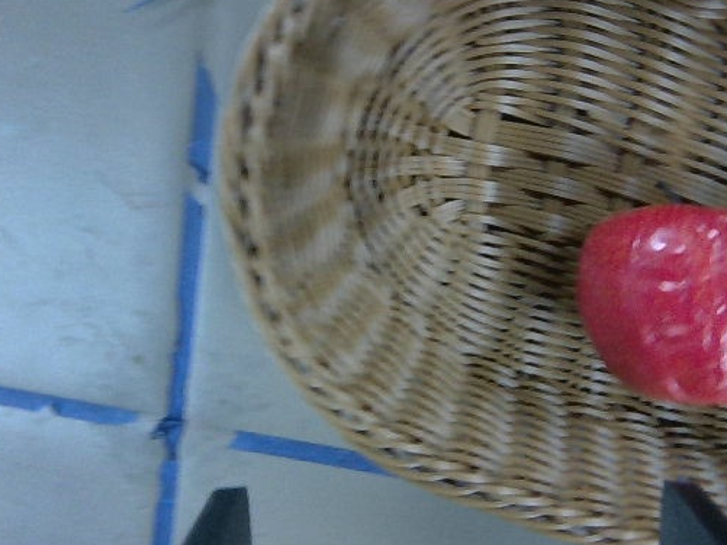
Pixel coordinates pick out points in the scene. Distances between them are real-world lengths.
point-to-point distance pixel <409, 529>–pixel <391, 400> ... 9.7 centimetres
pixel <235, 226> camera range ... 23.9 centimetres
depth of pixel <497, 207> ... 28.6 centimetres
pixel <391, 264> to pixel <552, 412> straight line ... 9.7 centimetres
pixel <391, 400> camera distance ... 26.8 centimetres
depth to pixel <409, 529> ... 32.9 centimetres
